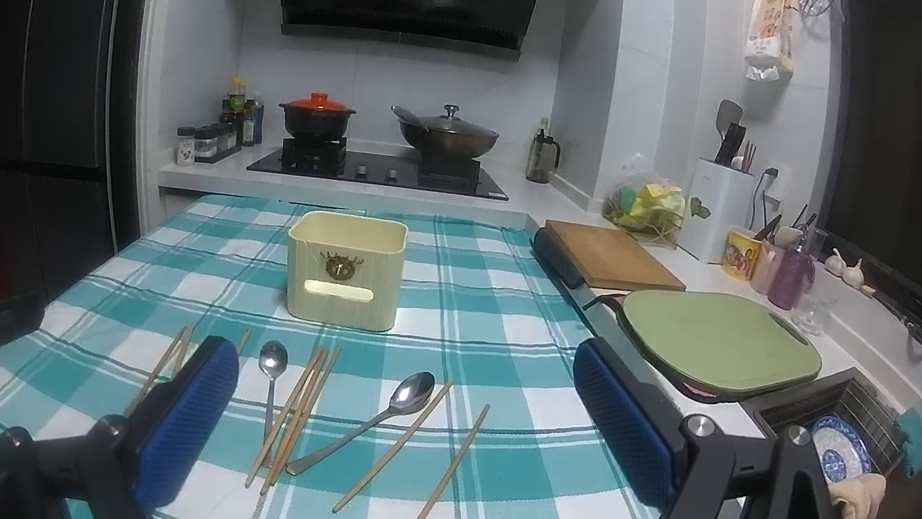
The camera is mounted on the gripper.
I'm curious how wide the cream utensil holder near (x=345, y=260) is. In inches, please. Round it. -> 6 inches
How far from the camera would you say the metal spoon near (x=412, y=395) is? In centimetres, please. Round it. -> 42 centimetres
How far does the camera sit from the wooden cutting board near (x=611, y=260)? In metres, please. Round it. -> 0.70 metres
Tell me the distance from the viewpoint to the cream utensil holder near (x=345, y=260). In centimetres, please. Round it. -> 53 centimetres
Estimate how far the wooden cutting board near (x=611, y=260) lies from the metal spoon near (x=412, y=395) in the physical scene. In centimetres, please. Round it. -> 49 centimetres
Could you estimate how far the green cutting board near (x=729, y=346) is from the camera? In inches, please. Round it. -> 17 inches
